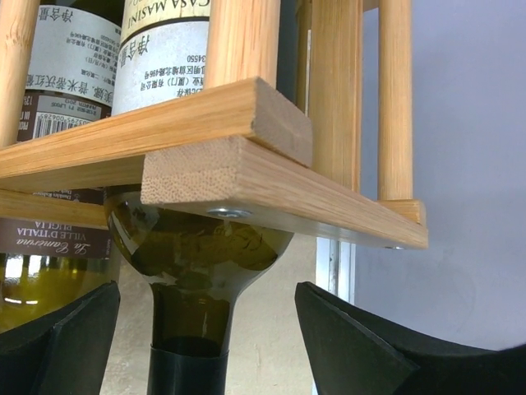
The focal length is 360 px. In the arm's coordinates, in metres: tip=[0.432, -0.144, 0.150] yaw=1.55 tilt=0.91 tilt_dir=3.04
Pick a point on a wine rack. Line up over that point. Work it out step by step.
Wine rack: at (227, 152)
Going straight down, the gripper lands at: (207, 289)
Offset right in the picture ≈ -0.007 m, after correcting for the viewing angle (in raw pixels, the point is right of the landing spot)
Offset up in the picture ≈ 0.025 m
Picture right, in the arm's axes = (cos(yaw), sin(yaw)) = (cos(1.55), sin(1.55)) = (0.021, 1.000)
Picture up, in the arm's axes = (-sin(yaw), cos(yaw)) = (-1.000, 0.021)
Move = offset right · picture right + offset up · picture up = -0.007 · (0.021, 1.000) + 0.025 · (-1.000, 0.021) = (-0.025, -0.006) m
New position = tip + move = (0.432, -0.144) + (-0.025, -0.006) = (0.407, -0.150) m
Length of the move = √((-0.025)² + (-0.006)²) = 0.026 m
Already lined up (within 0.02 m)? 0.026 ≥ 0.02, so no
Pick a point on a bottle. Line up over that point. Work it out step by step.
Bottle: at (43, 261)
Going straight down, the gripper lands at: (207, 289)
Offset right in the picture ≈ -0.074 m
Offset up in the picture ≈ 0.011 m
Picture right, in the arm's axes = (cos(yaw), sin(yaw)) = (cos(1.55), sin(1.55)) = (0.021, 1.000)
Picture up, in the arm's axes = (-sin(yaw), cos(yaw)) = (-1.000, 0.021)
Move = offset right · picture right + offset up · picture up = -0.074 · (0.021, 1.000) + 0.011 · (-1.000, 0.021) = (-0.013, -0.074) m
New position = tip + move = (0.432, -0.144) + (-0.013, -0.074) = (0.419, -0.218) m
Length of the move = √((-0.013)² + (-0.074)²) = 0.075 m
Already lined up (within 0.02 m)? 0.075 ≥ 0.02, so no
